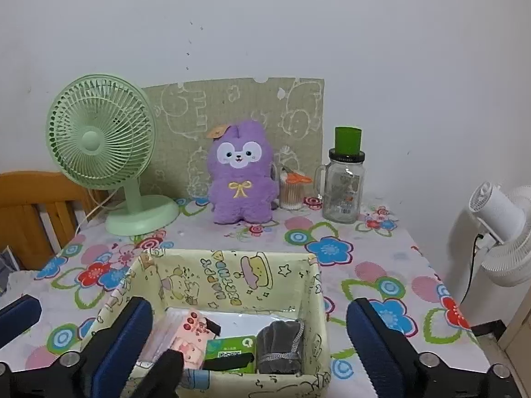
Viewing this photo on a small screen that starts at the top and scrolls down, which of the green desk fan or the grey pouch comes into view first?
The green desk fan.
Tapping the green desk fan on its left side as the camera sees it: will that move the green desk fan away from the green pack?
No.
From the camera's view, is it untrue that the green pack is not to the right of the green desk fan?
Yes.
Suppose a depth sensor's output is colored so far things are bright and near things are dark. Which of the green pack or the green desk fan shows up darker?
The green pack.
